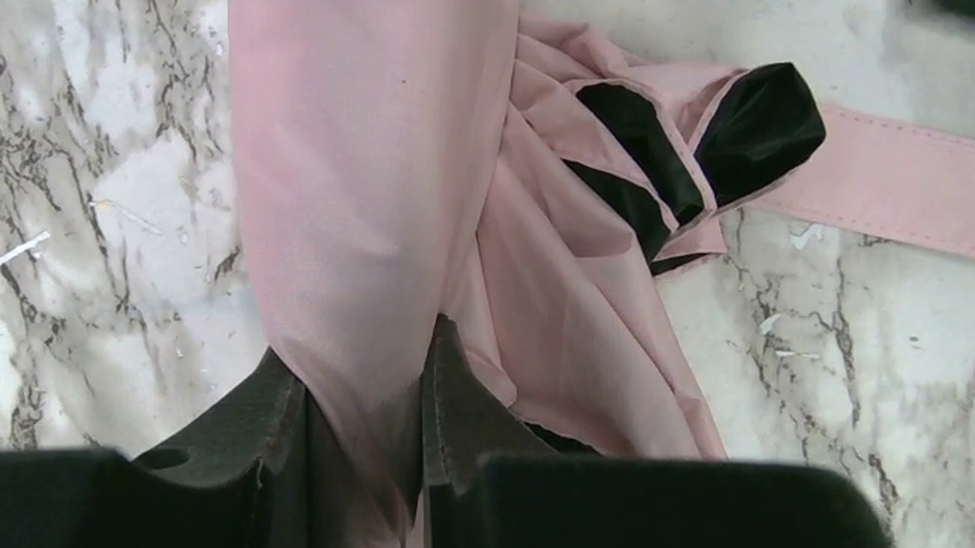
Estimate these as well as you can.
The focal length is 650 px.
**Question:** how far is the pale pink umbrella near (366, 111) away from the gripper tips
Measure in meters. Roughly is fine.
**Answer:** ~0.06 meters

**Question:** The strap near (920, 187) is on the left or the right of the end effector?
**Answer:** right

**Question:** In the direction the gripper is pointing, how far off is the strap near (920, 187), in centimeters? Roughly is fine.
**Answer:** ~4 centimeters

